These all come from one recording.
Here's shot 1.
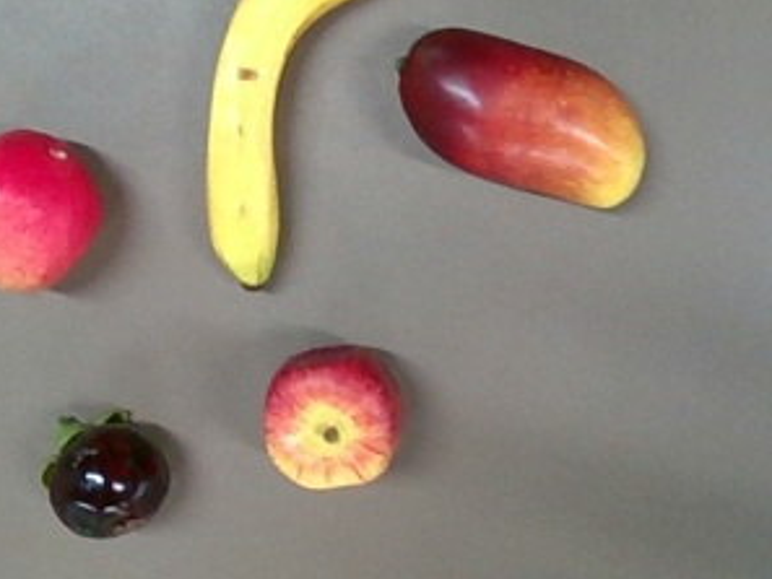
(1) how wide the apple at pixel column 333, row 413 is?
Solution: Looks like 66 mm.
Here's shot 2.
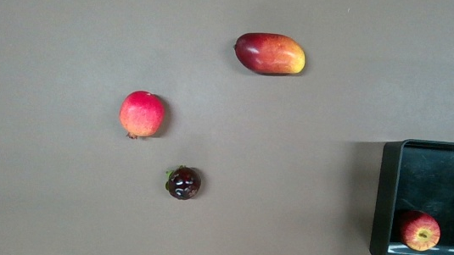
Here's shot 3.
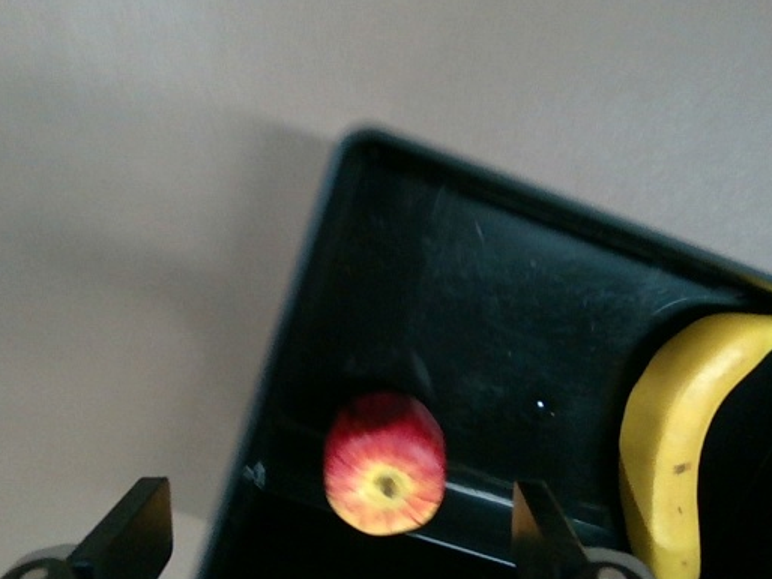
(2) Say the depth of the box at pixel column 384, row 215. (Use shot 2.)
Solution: Its depth is about 566 mm.
